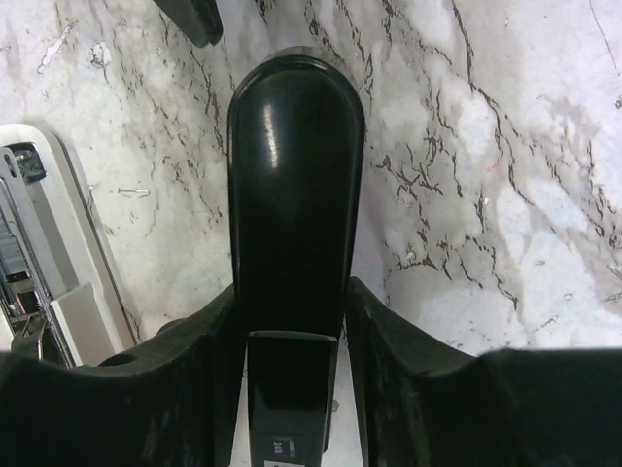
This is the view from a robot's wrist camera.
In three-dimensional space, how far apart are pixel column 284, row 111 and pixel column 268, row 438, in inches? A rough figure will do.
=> approximately 4 in
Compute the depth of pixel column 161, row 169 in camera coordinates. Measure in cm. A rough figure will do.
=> approximately 14 cm
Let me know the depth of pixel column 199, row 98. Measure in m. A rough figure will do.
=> approximately 0.14 m
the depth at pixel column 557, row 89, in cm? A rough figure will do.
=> approximately 14 cm
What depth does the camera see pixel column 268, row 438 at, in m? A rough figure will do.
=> approximately 0.13 m
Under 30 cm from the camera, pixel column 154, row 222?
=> yes
